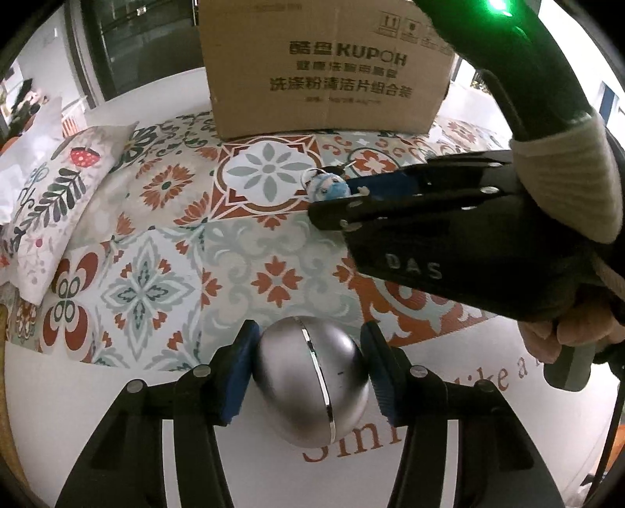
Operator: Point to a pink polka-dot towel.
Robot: I can't find the pink polka-dot towel in this picture.
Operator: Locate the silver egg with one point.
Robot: (310, 377)
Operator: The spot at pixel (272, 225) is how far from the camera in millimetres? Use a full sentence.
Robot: The scene depth at the spot at pixel (272, 225) is 159 mm.
